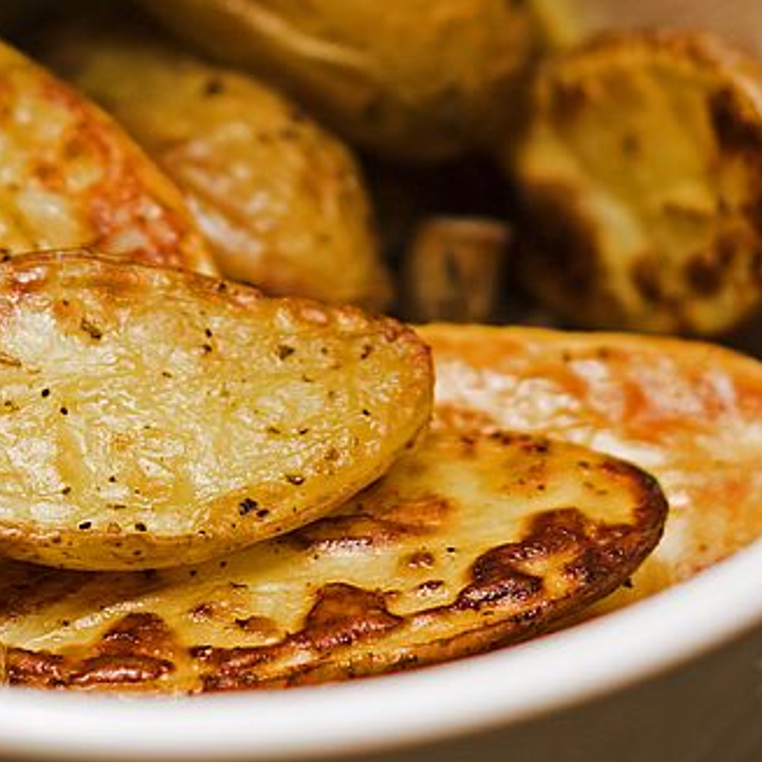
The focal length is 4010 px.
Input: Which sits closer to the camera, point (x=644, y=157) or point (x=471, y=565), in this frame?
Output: point (x=471, y=565)
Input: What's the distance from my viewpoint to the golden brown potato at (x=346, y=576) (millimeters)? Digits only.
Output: 375
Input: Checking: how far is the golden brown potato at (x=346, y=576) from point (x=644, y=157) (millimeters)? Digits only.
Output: 92
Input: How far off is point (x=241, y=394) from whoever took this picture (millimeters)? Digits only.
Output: 382
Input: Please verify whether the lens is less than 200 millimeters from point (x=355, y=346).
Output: No.
